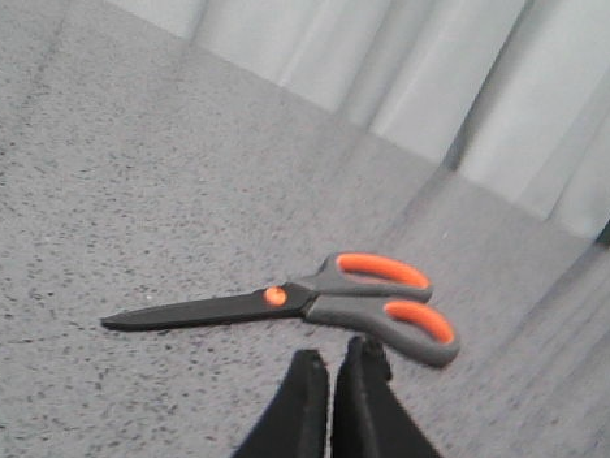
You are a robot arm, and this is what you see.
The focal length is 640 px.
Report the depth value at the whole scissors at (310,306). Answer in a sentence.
It's 29.3 centimeters away.
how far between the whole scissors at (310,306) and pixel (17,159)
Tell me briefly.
Just about 14.3 centimeters.
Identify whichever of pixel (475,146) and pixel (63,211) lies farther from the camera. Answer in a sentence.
I think pixel (475,146).
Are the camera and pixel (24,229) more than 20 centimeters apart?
Yes.
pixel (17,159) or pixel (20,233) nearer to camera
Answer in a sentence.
Pixel (20,233) is closer to the camera.
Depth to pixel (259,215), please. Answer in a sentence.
I'd estimate 36.0 centimeters.
